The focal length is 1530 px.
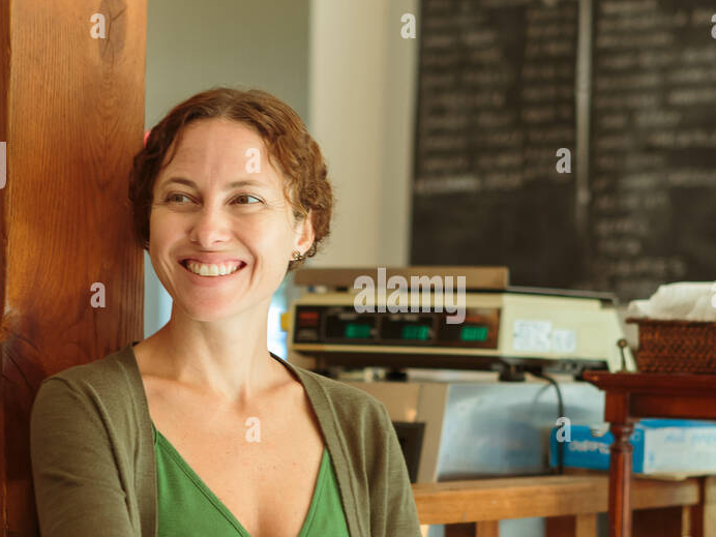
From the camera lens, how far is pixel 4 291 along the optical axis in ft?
5.76

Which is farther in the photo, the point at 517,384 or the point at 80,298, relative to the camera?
the point at 517,384

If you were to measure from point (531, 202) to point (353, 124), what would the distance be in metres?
0.65

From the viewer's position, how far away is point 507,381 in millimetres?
2714

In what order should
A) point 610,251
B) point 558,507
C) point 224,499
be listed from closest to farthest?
point 224,499 < point 558,507 < point 610,251

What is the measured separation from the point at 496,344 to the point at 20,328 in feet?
3.54

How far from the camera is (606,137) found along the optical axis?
4761 millimetres

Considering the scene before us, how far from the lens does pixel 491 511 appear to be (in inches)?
91.9

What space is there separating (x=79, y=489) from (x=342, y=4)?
3672mm

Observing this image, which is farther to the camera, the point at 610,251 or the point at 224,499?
the point at 610,251

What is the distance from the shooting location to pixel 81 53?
1.86 metres

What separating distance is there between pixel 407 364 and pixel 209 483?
1.12m

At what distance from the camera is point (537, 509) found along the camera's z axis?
245cm

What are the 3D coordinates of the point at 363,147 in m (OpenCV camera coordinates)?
(0.02, -0.40, 5.09)

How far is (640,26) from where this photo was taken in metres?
4.76

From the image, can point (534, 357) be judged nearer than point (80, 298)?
No

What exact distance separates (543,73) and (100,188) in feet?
10.5

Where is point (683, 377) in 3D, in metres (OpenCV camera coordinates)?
(0.54, 0.18, 2.52)

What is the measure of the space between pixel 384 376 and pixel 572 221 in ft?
6.46

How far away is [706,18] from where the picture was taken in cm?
465

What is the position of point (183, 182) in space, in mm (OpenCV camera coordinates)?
(-195, -96, 1724)

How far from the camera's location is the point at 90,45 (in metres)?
1.87

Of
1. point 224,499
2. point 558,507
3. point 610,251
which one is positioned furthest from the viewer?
point 610,251
